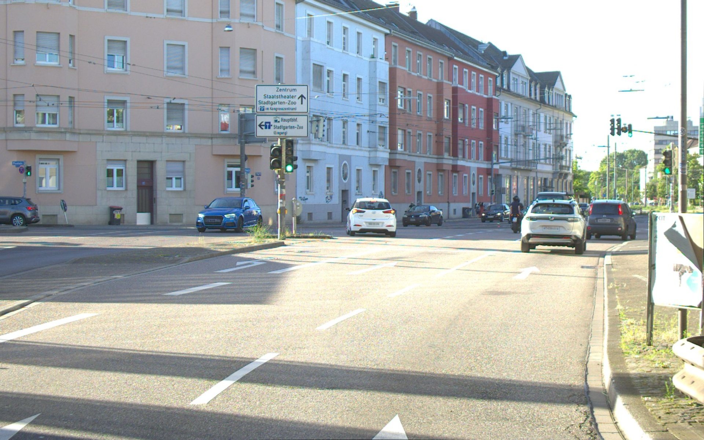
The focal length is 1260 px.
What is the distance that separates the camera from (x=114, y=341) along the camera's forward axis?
42.7 ft

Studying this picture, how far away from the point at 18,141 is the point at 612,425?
62698 millimetres

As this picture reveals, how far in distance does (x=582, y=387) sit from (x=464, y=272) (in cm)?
1527

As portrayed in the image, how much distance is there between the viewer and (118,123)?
70615 millimetres

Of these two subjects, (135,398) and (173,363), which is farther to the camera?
(173,363)

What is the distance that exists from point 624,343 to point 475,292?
25.3 ft

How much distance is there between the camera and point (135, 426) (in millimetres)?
8233

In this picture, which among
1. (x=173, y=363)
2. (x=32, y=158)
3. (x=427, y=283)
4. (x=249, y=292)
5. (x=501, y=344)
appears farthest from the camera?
(x=32, y=158)

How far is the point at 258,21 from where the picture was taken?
7492cm

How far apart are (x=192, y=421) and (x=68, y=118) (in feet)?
203

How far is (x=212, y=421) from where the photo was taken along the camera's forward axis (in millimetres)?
8420

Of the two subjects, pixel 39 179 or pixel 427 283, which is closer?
pixel 427 283

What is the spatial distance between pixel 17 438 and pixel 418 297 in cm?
1150

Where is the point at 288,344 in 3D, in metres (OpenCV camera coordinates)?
(-0.62, 1.30, 12.75)

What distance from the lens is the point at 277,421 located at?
8435mm

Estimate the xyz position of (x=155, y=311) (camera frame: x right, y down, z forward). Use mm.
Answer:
(-2508, 1228, 16210)

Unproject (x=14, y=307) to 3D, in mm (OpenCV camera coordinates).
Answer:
(-4332, 1175, 16230)

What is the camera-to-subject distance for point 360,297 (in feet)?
61.3

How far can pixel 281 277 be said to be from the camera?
22751 millimetres

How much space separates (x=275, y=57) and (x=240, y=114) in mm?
4661

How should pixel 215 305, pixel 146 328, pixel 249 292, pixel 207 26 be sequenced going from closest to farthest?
pixel 146 328, pixel 215 305, pixel 249 292, pixel 207 26

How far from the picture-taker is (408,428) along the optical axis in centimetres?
826

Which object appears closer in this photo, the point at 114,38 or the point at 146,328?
the point at 146,328
